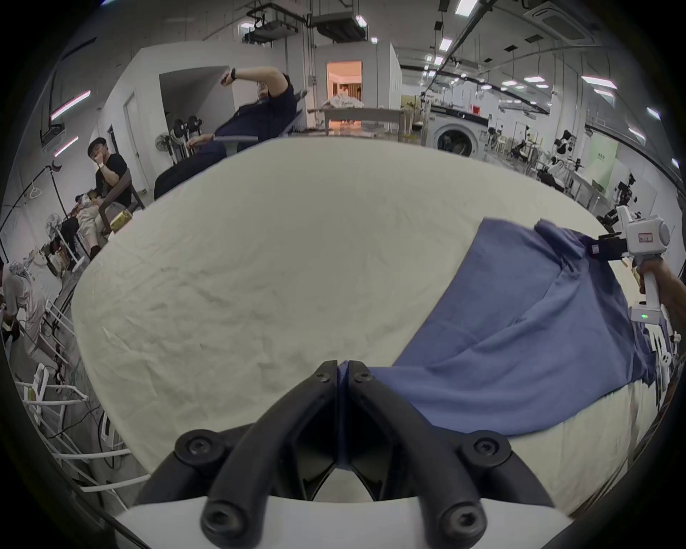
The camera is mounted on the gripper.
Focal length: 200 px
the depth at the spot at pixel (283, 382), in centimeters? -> 14.0
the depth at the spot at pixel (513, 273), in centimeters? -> 21.5
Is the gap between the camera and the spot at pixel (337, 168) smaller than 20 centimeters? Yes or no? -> No
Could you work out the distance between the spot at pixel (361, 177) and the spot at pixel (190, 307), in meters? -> 0.411
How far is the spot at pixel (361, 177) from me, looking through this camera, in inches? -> 16.7
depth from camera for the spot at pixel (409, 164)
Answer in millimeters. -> 522
